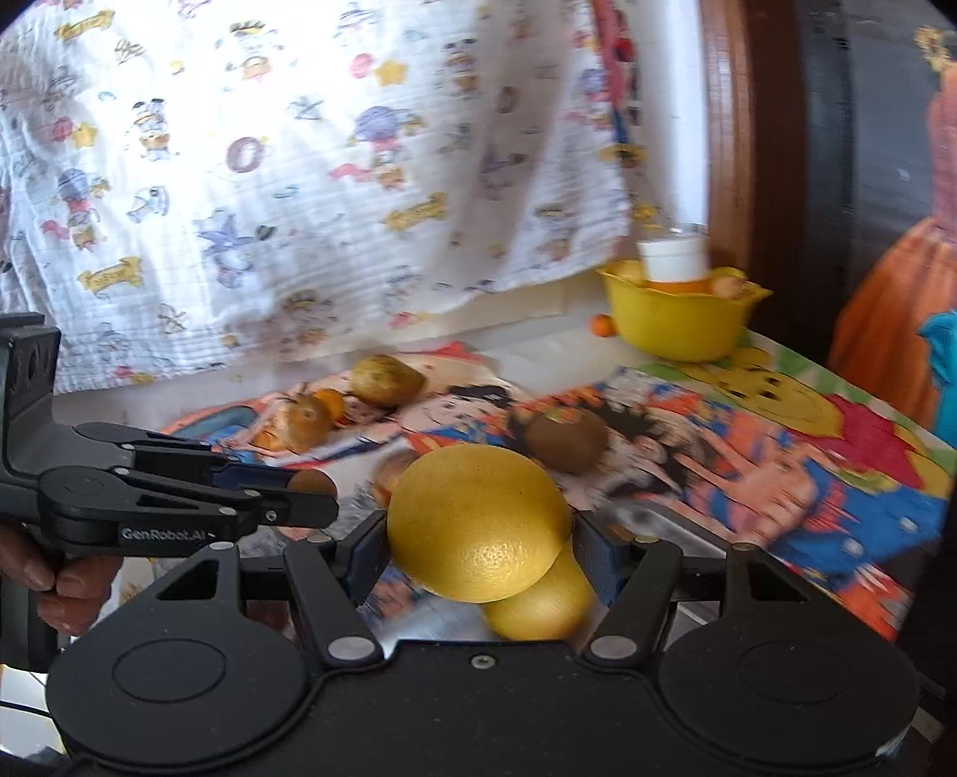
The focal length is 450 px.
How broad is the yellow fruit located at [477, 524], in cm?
Approximately 5.1 cm.
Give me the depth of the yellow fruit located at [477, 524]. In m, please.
It's about 0.116 m away.
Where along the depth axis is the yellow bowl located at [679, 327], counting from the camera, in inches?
18.4 in.
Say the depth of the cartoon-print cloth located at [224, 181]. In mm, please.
Roughly 307 mm from the viewpoint.
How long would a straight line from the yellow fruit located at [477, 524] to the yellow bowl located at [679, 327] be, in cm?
Best guess: 43.5 cm.
